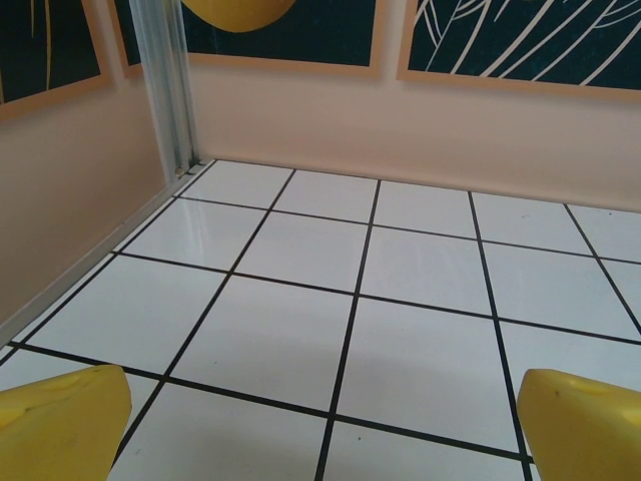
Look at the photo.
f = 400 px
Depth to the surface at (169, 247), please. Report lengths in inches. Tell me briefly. Approximately 13.3 in.
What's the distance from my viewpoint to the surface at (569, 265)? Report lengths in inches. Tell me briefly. Its depth is about 13.1 in.
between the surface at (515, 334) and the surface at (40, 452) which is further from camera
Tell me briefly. The surface at (515, 334) sits farther back.
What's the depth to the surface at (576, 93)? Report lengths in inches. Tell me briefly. About 15.8 in from the camera.
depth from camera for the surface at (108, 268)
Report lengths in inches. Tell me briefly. Estimated at 12.3 in.
